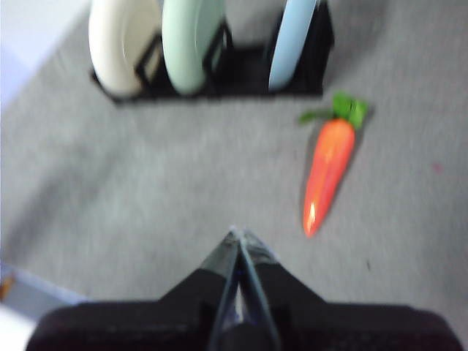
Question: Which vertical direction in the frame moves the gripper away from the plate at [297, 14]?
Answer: down

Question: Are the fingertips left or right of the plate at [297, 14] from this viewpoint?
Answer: left

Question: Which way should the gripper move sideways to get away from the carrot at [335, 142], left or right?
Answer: left

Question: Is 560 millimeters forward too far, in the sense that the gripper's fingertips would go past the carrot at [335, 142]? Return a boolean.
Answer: true

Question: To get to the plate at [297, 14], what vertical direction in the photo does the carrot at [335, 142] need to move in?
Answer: up

